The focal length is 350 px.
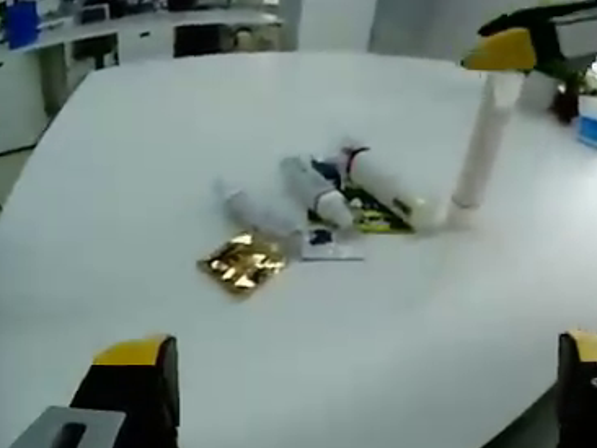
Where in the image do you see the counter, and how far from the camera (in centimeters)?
(131, 281), 29.0 centimeters

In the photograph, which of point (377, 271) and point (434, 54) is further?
point (434, 54)

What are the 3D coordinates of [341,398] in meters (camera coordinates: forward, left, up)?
(0.219, -0.026, -0.122)

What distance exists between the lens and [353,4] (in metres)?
2.532

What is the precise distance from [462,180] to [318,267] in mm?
181

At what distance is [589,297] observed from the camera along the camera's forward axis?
27.7 centimetres

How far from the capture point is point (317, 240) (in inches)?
13.59

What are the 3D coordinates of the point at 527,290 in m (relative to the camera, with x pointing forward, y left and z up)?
(0.293, -0.230, -0.075)

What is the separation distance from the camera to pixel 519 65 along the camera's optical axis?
0.534 feet

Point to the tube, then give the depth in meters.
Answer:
(477, 137), 0.306 meters

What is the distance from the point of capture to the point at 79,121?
56.7cm

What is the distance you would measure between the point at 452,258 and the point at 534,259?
108 millimetres

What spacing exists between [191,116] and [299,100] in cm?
23.1

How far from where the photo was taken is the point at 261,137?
533mm

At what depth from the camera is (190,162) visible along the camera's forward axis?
1.516 ft

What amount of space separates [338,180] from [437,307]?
21.2cm

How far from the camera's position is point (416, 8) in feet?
9.021

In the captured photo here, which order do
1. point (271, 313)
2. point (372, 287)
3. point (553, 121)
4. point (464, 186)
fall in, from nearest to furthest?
point (271, 313), point (372, 287), point (464, 186), point (553, 121)

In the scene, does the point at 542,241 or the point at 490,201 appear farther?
the point at 490,201
